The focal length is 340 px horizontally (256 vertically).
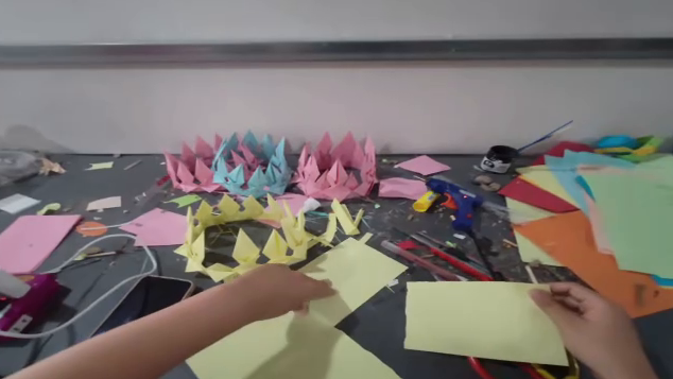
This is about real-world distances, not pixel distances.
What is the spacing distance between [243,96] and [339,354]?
71.8cm

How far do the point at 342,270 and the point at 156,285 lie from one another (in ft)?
0.788

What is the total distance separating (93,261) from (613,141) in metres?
0.959

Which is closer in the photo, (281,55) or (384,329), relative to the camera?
(384,329)

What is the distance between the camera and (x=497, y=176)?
665 mm

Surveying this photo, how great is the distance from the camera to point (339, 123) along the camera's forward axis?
77.0 centimetres

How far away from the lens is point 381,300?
392 millimetres

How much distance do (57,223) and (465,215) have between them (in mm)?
654

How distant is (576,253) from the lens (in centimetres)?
48.5

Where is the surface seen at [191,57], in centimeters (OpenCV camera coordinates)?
(-36.9, -43.6, 90.0)

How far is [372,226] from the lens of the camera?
1.718 feet

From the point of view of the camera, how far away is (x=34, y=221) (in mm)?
526

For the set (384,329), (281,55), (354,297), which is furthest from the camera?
(281,55)

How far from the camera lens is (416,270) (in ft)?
1.430

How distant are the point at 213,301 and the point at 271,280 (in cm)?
6.4

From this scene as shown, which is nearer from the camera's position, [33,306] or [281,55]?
[33,306]

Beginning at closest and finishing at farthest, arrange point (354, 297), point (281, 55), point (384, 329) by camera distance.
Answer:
point (384, 329)
point (354, 297)
point (281, 55)

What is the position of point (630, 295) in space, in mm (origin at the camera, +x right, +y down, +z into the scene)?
(370, 178, 420)

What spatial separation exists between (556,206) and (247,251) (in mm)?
517

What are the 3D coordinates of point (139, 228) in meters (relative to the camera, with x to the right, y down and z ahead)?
(-0.311, 0.082, 0.510)

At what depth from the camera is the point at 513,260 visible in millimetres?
464

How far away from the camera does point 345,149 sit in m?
0.662
